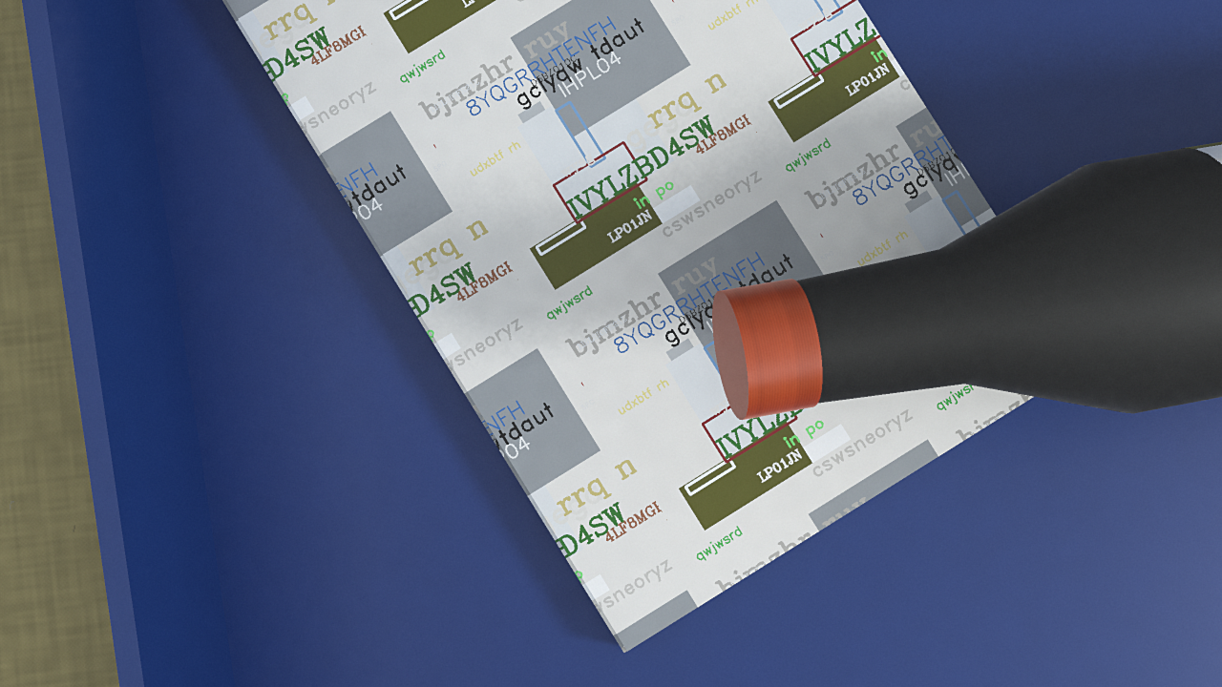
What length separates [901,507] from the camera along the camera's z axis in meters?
0.405

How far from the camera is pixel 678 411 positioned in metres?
0.395

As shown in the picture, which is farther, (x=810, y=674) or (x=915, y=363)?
(x=810, y=674)

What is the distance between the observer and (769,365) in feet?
1.092

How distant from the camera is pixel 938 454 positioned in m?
0.394

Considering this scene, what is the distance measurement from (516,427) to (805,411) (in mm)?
75

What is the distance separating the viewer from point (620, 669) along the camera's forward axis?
40.3 centimetres

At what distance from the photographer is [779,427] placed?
1.294ft

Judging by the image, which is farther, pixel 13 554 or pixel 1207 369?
pixel 13 554

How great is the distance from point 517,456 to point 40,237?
14.5 centimetres

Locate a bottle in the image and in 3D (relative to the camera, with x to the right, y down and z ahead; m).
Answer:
[1009,303], at (0.088, -0.009, 0.337)

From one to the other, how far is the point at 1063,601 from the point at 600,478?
0.128 meters

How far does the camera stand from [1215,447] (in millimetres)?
406

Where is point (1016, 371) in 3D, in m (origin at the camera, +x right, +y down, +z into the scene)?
(0.092, 0.006, 0.343)

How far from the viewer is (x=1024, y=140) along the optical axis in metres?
0.411

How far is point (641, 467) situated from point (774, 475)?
3.5 centimetres

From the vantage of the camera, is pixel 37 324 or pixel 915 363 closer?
pixel 915 363

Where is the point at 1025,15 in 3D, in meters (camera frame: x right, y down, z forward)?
(0.113, -0.089, 0.413)
